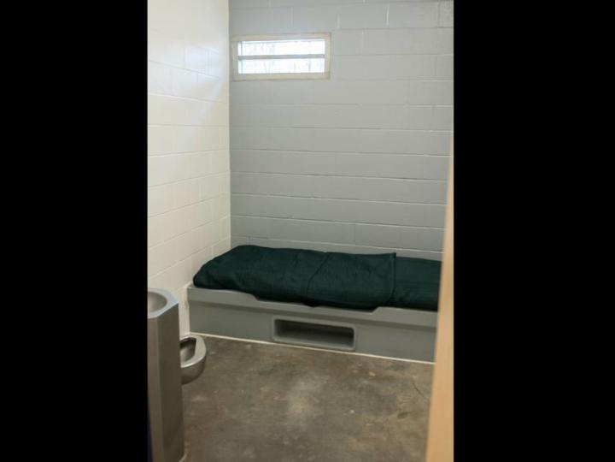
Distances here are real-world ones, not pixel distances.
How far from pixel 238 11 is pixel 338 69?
82 cm

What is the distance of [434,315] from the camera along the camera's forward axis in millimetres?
3048

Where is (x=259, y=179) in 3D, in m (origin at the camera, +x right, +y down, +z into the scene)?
(-0.35, -0.38, 3.93)

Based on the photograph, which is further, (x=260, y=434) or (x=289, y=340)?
(x=289, y=340)

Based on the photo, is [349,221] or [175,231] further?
[349,221]

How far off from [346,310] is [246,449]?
1093 mm

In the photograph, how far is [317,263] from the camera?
352 cm

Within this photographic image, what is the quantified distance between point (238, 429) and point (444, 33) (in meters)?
2.69

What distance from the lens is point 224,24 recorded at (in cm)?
368

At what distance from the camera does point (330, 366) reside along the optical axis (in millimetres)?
3029

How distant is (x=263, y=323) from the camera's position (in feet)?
10.7

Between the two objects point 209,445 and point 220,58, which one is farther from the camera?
point 220,58

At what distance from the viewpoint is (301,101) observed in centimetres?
376

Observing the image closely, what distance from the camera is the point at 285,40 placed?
3.73 m

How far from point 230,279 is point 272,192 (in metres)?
0.90

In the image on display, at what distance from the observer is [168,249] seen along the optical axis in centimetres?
308

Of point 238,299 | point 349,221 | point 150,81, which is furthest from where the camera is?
point 349,221

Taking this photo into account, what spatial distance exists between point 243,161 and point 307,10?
3.69 feet

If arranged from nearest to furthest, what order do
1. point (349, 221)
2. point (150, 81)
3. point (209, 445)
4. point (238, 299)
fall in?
point (209, 445)
point (150, 81)
point (238, 299)
point (349, 221)

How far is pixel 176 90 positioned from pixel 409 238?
1842 millimetres

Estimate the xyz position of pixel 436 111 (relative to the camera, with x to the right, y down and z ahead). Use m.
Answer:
(0.85, -0.79, 3.58)

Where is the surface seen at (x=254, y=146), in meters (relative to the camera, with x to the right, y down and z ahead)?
(-0.38, -0.61, 3.89)

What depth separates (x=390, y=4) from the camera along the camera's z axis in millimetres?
3529
